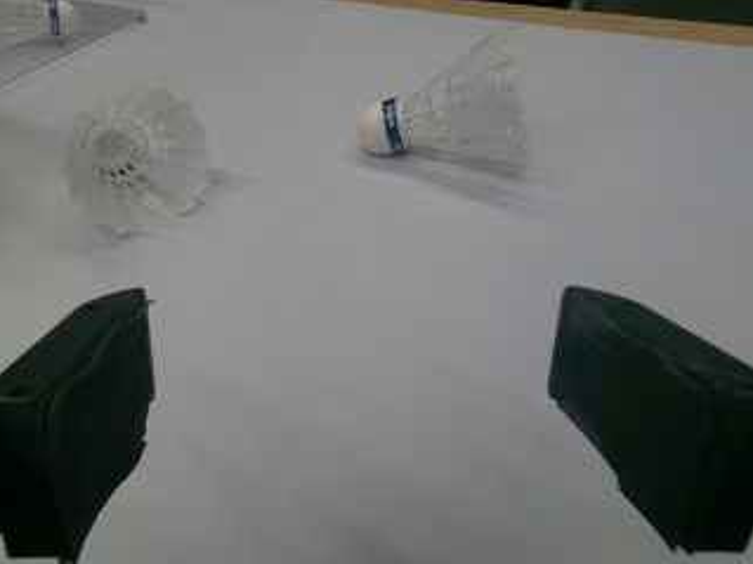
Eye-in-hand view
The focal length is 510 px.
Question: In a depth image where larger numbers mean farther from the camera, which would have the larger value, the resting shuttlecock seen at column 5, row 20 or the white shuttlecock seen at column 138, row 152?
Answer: The resting shuttlecock

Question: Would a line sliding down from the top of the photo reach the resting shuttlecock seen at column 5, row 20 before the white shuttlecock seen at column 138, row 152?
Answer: Yes

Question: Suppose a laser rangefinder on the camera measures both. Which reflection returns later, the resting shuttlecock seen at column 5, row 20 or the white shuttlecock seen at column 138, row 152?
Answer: The resting shuttlecock

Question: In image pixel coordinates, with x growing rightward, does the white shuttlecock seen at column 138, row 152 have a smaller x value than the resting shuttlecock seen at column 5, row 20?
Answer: No

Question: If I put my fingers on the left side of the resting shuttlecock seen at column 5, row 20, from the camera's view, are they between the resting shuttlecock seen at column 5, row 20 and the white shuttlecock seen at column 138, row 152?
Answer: No

